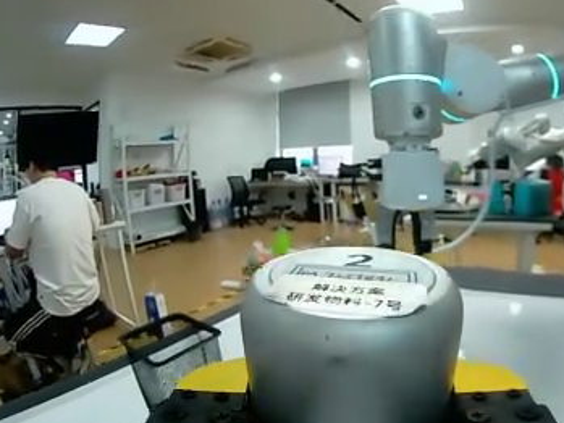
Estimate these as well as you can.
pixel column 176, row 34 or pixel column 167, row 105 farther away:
pixel column 167, row 105
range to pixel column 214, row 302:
2.59 m
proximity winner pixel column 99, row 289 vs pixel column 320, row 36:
pixel column 99, row 289
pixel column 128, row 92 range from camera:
4.56 m
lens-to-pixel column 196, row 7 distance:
2.89 m
